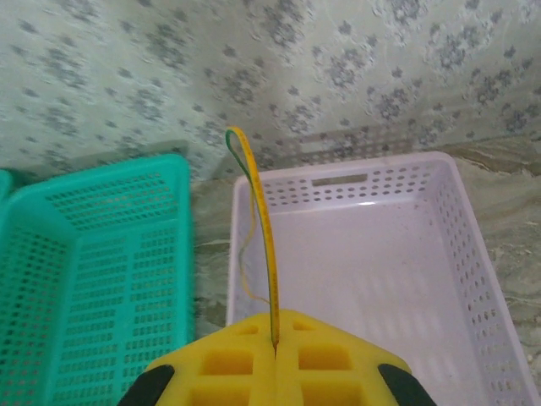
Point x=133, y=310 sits 43.4 centimeters from the camera.
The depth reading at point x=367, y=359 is 6.5 centimeters.
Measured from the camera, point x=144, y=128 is 42.1 centimeters away.
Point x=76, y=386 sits 40.0 centimeters from the camera.
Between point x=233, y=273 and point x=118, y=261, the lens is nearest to point x=233, y=273.
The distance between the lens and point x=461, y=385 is 32.9 centimeters.
